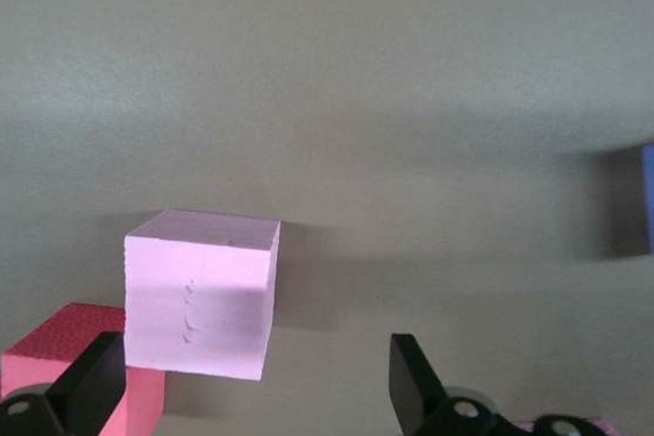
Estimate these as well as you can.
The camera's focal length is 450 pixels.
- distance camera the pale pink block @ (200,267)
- 19.2 centimeters
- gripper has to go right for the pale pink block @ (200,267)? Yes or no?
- no
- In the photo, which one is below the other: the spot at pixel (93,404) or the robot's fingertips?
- the spot at pixel (93,404)
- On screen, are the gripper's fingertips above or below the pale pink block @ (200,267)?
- below
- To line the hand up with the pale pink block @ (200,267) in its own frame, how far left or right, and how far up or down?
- left 2.6 centimeters, up 2.6 centimeters
